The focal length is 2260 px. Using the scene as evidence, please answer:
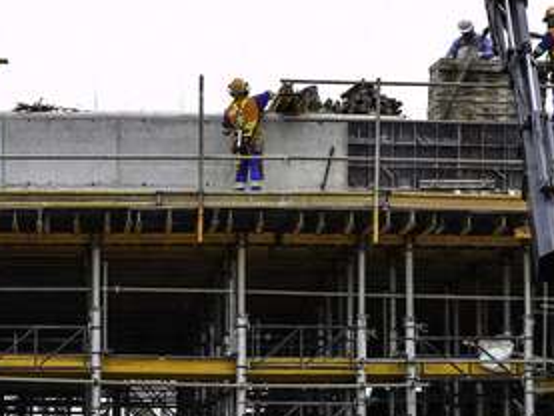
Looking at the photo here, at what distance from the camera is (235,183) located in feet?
108

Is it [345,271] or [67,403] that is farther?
[67,403]

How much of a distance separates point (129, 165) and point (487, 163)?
533 cm

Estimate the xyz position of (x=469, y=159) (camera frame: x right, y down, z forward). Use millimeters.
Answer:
(2881, -733, 34000)

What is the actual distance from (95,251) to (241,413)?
3248 mm

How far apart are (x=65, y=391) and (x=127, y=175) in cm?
525

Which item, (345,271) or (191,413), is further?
(191,413)

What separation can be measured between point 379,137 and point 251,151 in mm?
1904

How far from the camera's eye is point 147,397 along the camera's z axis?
44.4m

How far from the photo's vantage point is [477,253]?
1324 inches

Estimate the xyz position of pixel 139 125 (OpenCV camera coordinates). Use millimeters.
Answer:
(-2027, -1217, 33196)

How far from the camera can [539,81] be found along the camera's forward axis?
30.5 metres

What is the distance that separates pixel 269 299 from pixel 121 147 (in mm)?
5353

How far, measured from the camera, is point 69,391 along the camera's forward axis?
36.8 m

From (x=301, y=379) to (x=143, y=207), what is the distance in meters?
3.35

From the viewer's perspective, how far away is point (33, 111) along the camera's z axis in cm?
3393

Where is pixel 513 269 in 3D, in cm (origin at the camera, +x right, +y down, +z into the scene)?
(354, 92, 3393)

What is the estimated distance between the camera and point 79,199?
31676 millimetres

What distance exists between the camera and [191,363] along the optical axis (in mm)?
31822

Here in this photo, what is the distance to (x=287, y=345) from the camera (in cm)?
3797
